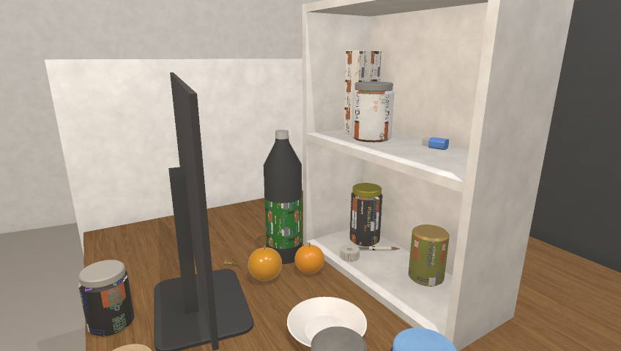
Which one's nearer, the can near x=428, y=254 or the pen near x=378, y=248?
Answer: the can
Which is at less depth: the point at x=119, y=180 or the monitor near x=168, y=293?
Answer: the monitor near x=168, y=293
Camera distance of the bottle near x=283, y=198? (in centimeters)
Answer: 85.5 cm
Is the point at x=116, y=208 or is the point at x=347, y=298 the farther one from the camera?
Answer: the point at x=116, y=208
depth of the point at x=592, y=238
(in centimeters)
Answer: 91.0 cm
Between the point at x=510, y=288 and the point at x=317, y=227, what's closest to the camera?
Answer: the point at x=510, y=288
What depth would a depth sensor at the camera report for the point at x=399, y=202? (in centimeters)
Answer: 93.0 cm
